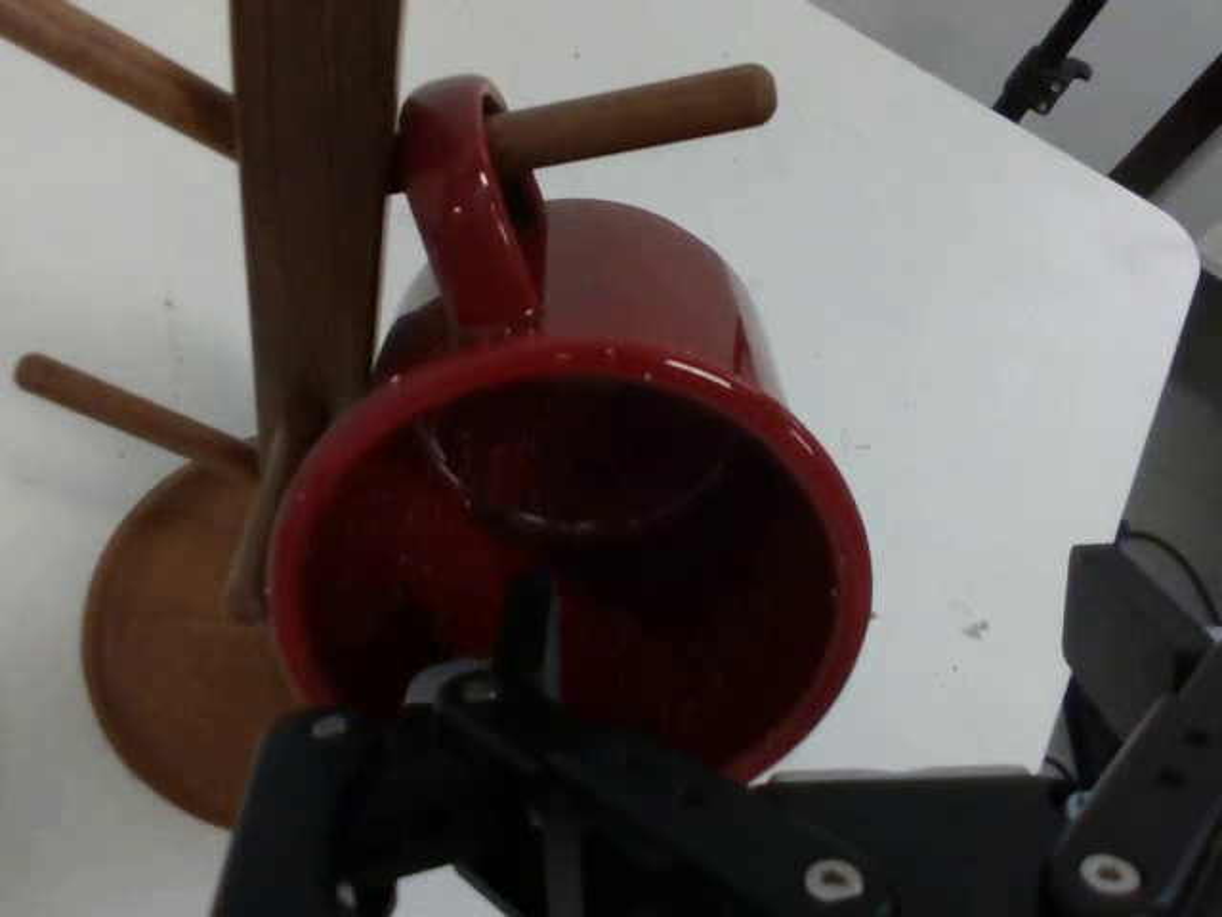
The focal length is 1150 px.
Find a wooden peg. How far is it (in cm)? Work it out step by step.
Location: (650, 109)
Opposite edges: (496, 146), (776, 90)
Size in the image = sqrt((776 - 496)^2 + (146 - 90)^2) = 286 px
Actual size: about 4.3 cm
Depth = focal length * actual size / size in the image = 1150 * 4.3 / 286 = 17.3 cm
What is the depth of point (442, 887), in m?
0.397
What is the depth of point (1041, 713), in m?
0.479
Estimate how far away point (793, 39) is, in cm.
61.7
